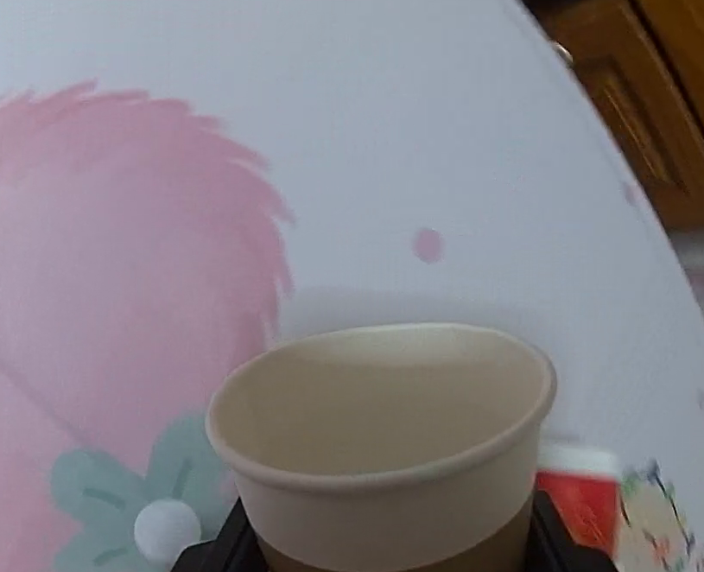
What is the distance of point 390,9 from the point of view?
0.196m

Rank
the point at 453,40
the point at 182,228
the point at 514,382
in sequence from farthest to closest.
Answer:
the point at 453,40, the point at 182,228, the point at 514,382

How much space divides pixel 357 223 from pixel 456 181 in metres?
0.049

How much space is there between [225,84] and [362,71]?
0.172 feet

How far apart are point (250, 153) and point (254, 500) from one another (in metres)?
0.115

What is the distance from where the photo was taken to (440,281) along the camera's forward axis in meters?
0.198

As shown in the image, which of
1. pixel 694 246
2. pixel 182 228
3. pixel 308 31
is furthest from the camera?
pixel 694 246

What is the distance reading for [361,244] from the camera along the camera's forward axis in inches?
7.22

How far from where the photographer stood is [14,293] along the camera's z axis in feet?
0.430

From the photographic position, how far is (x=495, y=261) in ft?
0.692

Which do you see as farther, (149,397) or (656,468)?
(656,468)

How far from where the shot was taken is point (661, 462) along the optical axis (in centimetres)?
26.7

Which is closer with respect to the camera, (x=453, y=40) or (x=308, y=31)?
(x=308, y=31)

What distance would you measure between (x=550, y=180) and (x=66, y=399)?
213 millimetres

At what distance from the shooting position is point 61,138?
0.458 feet

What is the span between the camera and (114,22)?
5.79 inches

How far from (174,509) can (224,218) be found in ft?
0.299

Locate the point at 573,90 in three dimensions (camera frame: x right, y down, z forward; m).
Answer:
(0.111, -0.104, 0.245)

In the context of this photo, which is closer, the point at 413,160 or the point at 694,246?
the point at 413,160

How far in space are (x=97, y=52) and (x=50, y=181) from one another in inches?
1.75

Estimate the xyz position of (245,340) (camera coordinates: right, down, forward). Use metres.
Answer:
(-0.033, 0.016, 0.163)

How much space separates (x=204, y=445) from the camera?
0.505 feet

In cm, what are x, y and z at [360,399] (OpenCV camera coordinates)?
(0.2, 2.9, 13.6)
